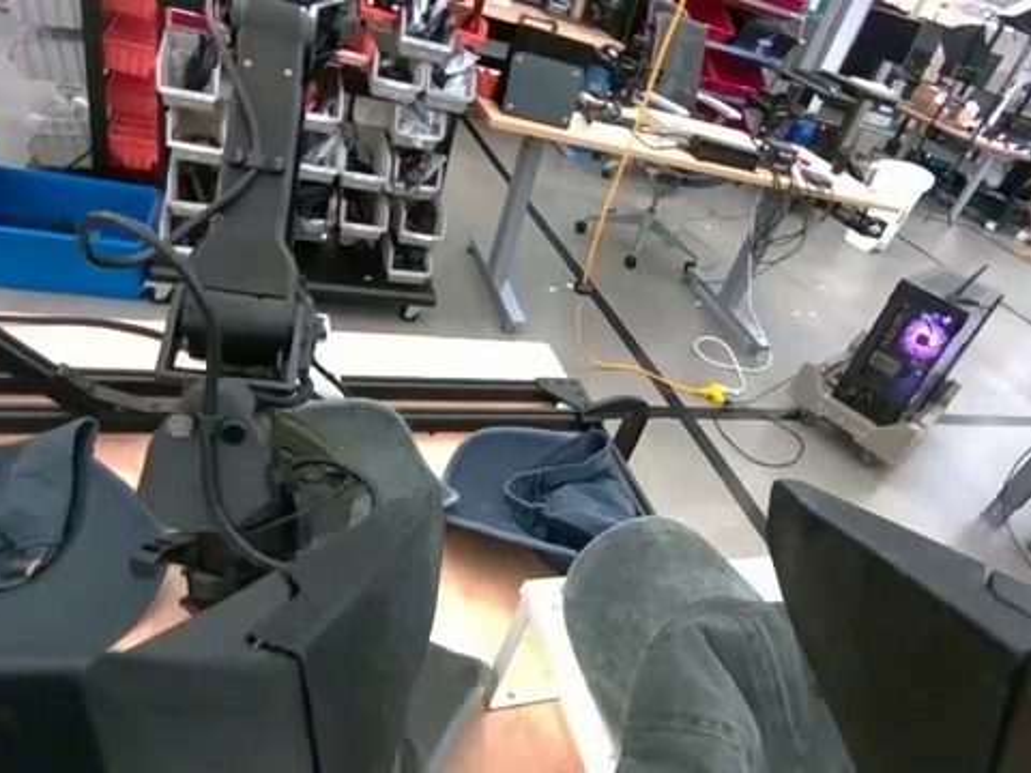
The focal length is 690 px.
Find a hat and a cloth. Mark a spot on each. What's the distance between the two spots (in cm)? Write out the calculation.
Hat: pixel (535, 479), depth: about 68.8 cm
Cloth: pixel (688, 651), depth: about 38.3 cm
Difference across the image: about 10.2 cm
Depth difference = 68.8 - 38.3 = 30.5 cm
Straight-line distance = sqrt(difference across the image^2 + depth difference^2) = sqrt(10.2^2 + 30.5^2) = 32.2 cm
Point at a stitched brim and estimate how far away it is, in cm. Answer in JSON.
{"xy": [67, 613], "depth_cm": 47.8}
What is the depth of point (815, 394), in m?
2.74
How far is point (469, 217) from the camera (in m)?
3.42
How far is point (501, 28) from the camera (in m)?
2.30
